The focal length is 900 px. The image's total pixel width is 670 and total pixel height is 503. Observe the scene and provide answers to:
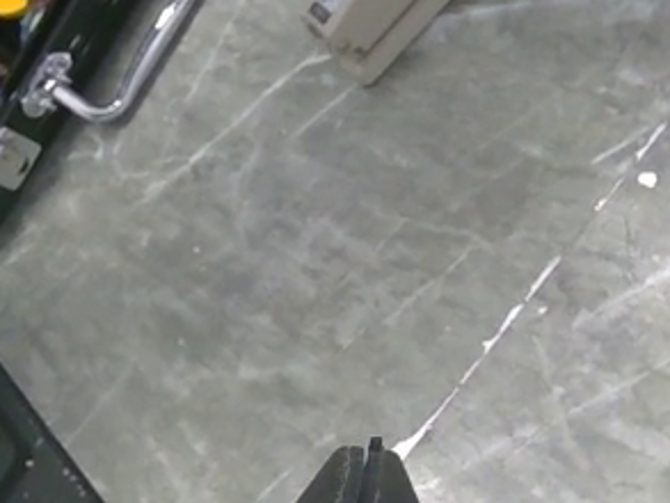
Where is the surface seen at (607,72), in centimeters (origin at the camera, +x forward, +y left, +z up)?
(35.0, -10.5, 6.9)

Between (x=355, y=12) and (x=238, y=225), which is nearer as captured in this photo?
(x=355, y=12)

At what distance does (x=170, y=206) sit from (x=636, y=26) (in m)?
0.229

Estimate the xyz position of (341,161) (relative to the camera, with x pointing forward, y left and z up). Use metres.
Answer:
(0.403, -0.004, 0.039)

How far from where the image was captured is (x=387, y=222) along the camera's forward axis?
0.382 metres

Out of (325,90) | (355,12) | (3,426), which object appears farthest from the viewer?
(3,426)

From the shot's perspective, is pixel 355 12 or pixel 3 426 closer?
pixel 355 12

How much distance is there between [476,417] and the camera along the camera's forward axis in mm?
334

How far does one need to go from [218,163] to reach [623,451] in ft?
0.774

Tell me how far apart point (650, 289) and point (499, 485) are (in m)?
0.090

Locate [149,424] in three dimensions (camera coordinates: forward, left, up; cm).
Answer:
(41.6, 8.5, -8.0)

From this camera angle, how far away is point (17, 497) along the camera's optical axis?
44.3 cm

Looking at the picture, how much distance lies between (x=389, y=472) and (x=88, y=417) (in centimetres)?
33.8

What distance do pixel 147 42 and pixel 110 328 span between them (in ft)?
0.482

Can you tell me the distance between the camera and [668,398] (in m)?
0.300

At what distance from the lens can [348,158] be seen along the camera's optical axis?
1.318 feet

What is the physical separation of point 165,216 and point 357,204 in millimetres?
108

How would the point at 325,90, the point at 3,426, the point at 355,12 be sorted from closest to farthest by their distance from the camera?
the point at 355,12, the point at 325,90, the point at 3,426

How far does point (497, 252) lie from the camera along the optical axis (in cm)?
35.1

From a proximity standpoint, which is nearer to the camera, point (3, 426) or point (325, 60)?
point (325, 60)

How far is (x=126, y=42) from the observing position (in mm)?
495

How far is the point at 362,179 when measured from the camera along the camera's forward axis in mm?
395

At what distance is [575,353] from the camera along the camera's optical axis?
322 mm
